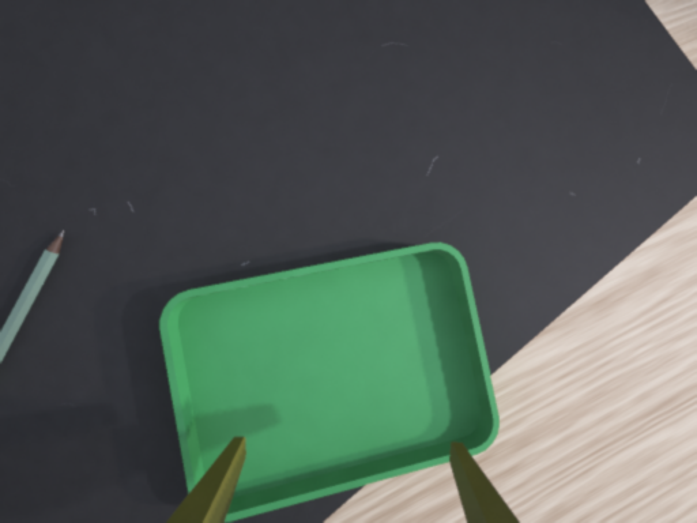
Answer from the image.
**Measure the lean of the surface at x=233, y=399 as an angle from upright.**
90°

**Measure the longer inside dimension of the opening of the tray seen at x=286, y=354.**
0.166 metres

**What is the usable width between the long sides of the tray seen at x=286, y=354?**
0.115 metres

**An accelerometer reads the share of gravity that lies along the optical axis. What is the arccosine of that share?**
7°

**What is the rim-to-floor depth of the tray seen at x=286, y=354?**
0.015 metres

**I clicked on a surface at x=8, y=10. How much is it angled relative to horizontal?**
0°

